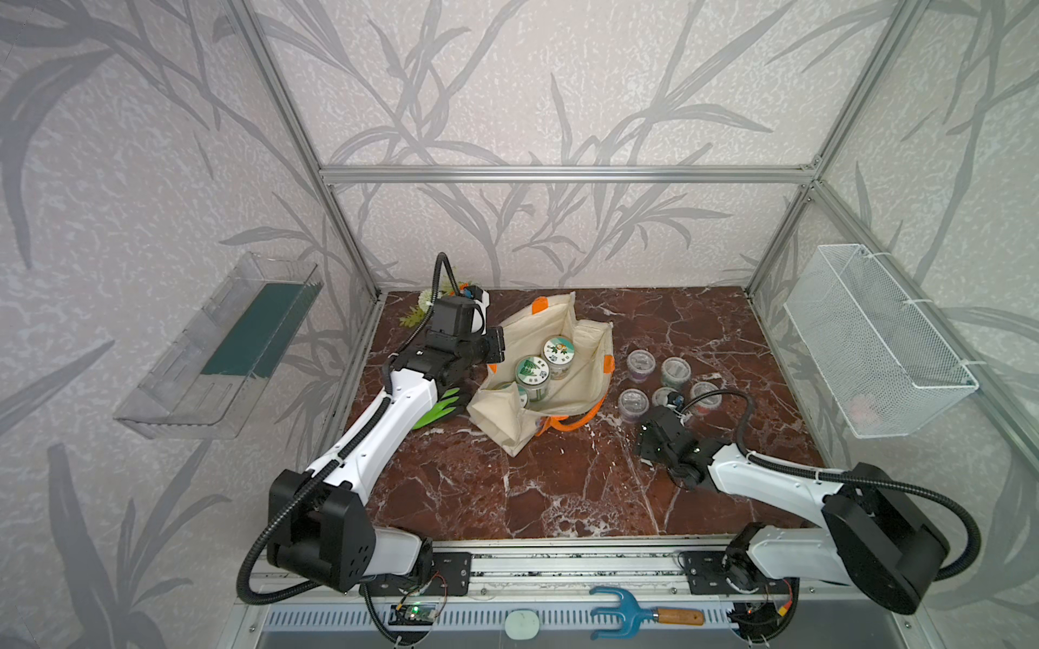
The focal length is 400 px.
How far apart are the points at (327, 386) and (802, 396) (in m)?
1.250
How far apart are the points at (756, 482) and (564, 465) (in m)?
0.433
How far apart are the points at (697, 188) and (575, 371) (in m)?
0.566
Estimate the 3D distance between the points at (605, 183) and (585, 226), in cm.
13.5
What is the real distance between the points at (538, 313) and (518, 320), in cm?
4.5
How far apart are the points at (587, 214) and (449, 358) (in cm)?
65.0
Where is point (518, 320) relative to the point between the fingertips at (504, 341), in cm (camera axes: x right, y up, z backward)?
2.9, 4.5, -2.1
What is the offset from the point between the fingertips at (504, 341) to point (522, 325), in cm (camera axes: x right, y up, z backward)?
3.7, 3.4, -3.3
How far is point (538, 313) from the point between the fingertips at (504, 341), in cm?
9.8
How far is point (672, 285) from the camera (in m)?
1.261
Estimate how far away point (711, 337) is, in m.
1.118
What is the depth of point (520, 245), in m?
1.156
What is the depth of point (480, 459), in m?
0.899
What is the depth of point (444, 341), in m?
0.624
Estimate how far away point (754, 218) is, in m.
1.089
